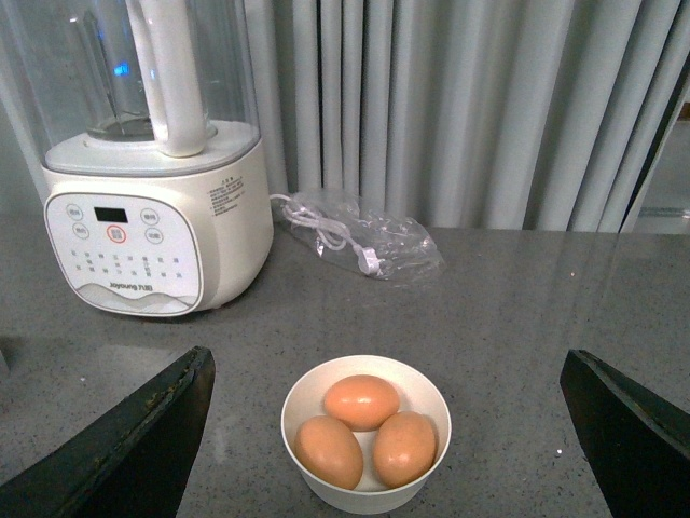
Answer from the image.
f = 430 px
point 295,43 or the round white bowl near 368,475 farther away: point 295,43
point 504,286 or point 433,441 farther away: point 504,286
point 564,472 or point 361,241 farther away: point 361,241
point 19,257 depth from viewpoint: 58.8 centimetres
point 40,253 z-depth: 60.0 centimetres
